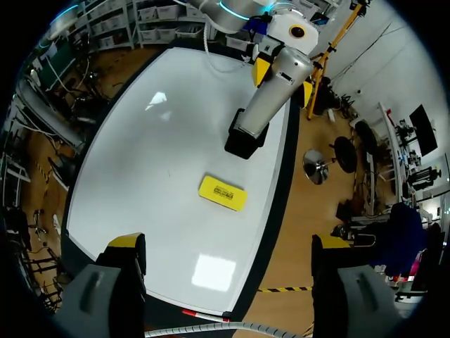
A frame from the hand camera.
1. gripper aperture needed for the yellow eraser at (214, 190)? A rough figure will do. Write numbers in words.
Five centimetres
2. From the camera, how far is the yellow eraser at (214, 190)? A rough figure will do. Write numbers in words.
Thirty-three centimetres
